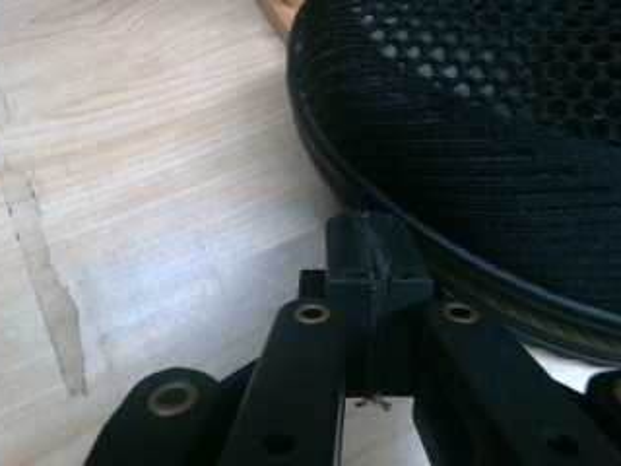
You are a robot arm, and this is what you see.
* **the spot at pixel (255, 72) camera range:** 6.0 in.
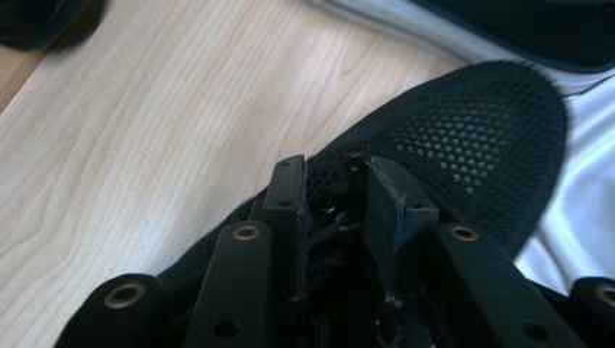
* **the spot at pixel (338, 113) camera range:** 7.6 in.
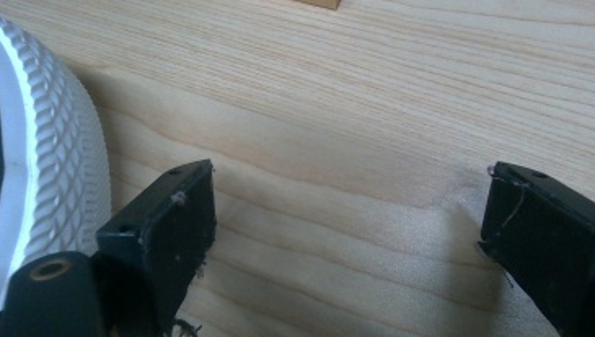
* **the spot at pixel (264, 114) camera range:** 4.9 in.
